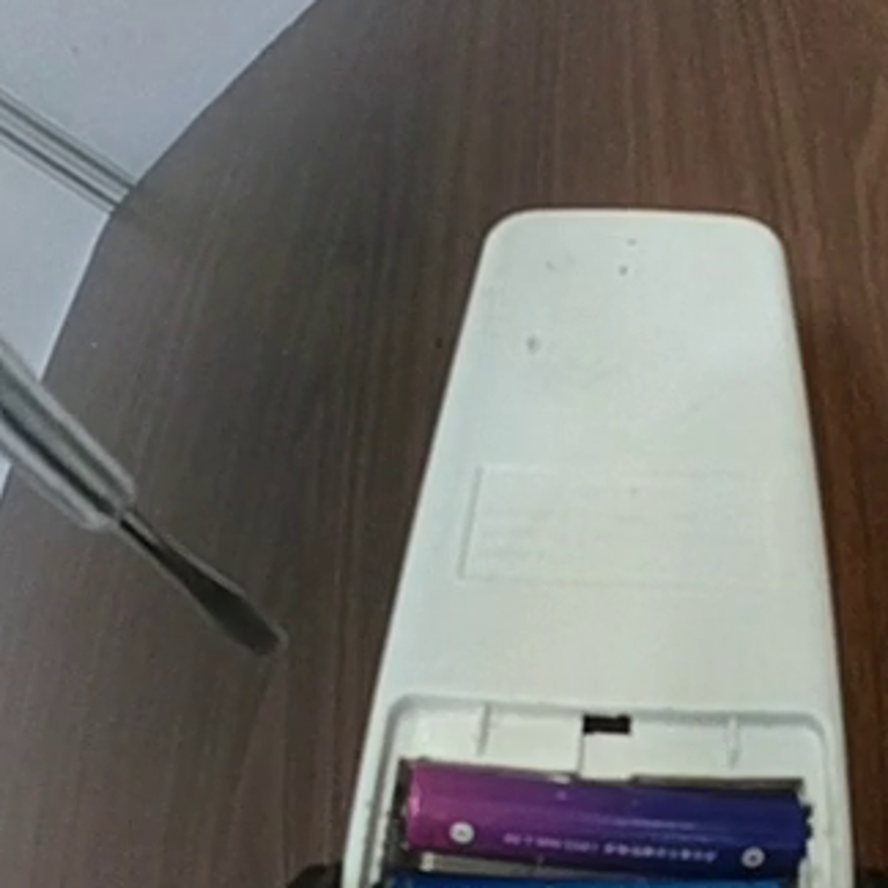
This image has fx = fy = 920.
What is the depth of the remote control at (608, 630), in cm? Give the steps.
True size: about 5.2 cm
Edges: (390, 630), (834, 630)
Size in pixels = 834 - 390 = 444 px
Depth = focal length * true size / size in pixels = 920 * 5.2 / 444 = 10.8 cm
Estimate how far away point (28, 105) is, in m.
0.69
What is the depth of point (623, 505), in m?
0.12
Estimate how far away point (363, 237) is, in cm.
31.8
